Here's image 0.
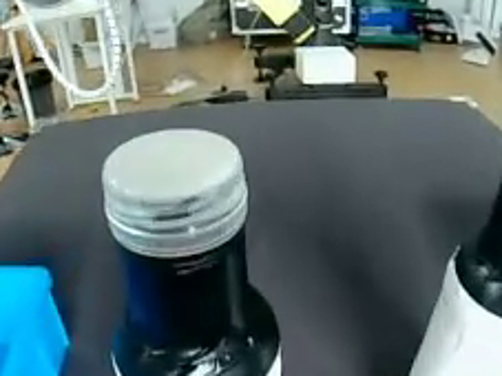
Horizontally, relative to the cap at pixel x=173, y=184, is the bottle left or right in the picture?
Right

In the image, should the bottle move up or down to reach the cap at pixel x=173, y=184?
Up

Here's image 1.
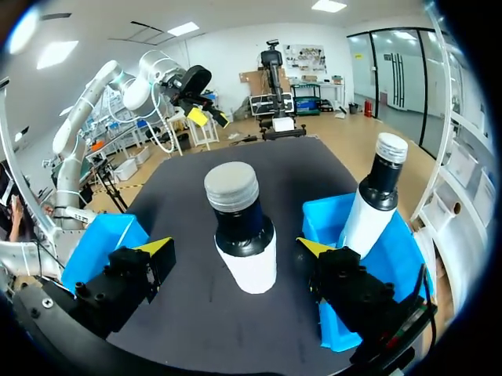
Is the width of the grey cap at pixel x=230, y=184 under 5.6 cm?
Yes

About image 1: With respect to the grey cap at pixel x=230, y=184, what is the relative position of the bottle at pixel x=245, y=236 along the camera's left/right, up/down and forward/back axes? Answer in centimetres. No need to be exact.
1 cm right / 5 cm down / 2 cm forward

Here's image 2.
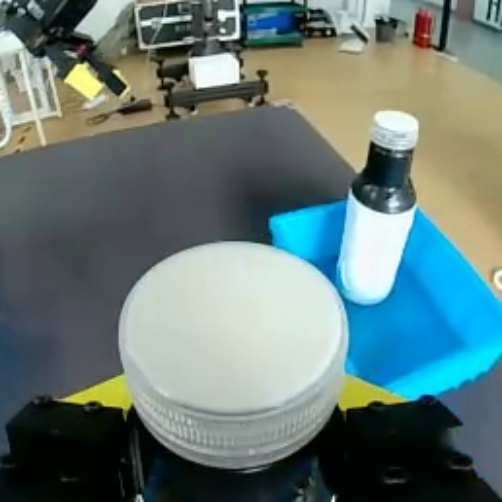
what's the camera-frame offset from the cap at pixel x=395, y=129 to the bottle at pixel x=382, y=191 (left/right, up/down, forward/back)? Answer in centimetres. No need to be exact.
0 cm left / 5 cm down / 3 cm forward

